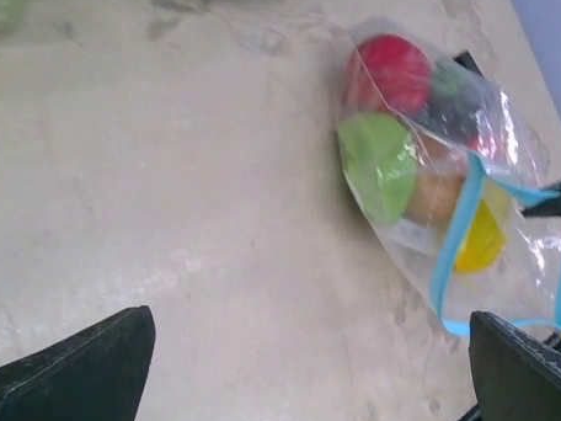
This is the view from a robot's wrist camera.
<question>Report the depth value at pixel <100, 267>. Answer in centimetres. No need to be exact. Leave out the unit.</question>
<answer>32</answer>
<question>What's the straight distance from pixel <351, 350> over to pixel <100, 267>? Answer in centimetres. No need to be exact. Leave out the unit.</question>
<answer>19</answer>
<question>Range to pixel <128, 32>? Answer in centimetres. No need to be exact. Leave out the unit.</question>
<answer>38</answer>
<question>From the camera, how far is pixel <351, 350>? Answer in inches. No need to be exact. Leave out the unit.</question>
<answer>16</answer>
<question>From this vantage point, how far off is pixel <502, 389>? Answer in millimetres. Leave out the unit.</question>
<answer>111</answer>
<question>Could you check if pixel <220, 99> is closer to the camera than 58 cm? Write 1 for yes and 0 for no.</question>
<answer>1</answer>
